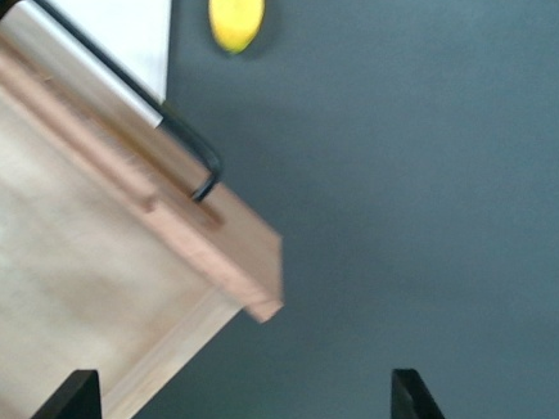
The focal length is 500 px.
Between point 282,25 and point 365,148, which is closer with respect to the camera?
point 282,25

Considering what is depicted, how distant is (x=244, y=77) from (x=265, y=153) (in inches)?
3.45

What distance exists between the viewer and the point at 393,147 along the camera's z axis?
1.867 feet

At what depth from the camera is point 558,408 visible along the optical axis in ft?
2.176

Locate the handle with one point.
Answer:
(106,57)

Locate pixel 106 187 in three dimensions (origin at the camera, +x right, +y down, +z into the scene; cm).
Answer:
(-8.8, -1.1, 25.1)

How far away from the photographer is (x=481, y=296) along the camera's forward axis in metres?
0.619

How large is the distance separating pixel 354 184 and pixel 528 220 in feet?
0.706

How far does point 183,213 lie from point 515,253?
482 millimetres

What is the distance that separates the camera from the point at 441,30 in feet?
1.756

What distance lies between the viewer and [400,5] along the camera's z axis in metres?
0.529

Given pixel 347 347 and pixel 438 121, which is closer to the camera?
pixel 438 121

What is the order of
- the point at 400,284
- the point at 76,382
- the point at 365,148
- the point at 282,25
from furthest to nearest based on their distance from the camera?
the point at 400,284 → the point at 365,148 → the point at 282,25 → the point at 76,382

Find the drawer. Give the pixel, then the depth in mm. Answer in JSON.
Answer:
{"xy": [9, 233], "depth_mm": 360}

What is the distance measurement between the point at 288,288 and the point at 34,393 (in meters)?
0.309

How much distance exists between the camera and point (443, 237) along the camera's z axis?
0.598 meters

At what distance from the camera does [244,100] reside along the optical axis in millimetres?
555

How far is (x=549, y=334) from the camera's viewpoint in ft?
2.077

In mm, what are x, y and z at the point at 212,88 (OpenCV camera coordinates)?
(-74, -135, 550)
